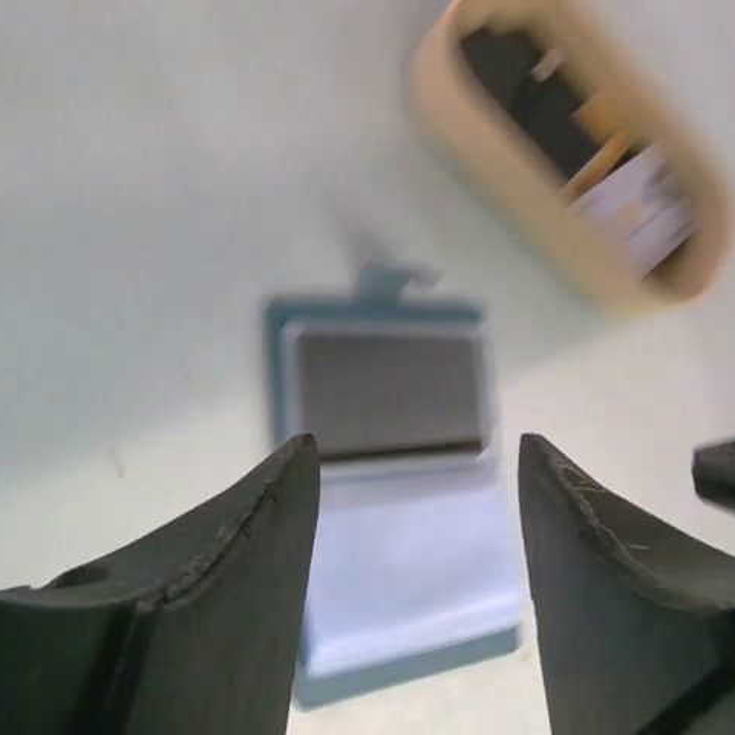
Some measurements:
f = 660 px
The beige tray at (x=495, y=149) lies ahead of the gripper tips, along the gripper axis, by 0.18 m.
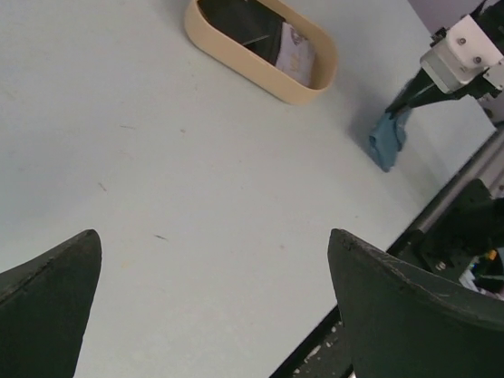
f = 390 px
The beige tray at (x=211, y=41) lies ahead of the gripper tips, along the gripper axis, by 0.31 m.
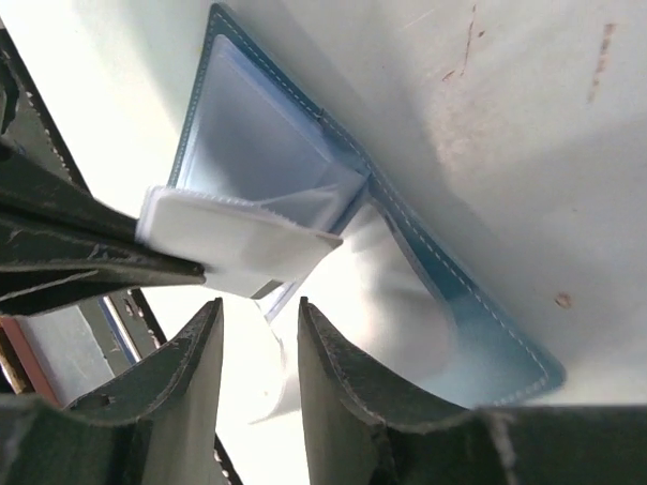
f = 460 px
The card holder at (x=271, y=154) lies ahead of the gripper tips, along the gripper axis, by 0.05 m.
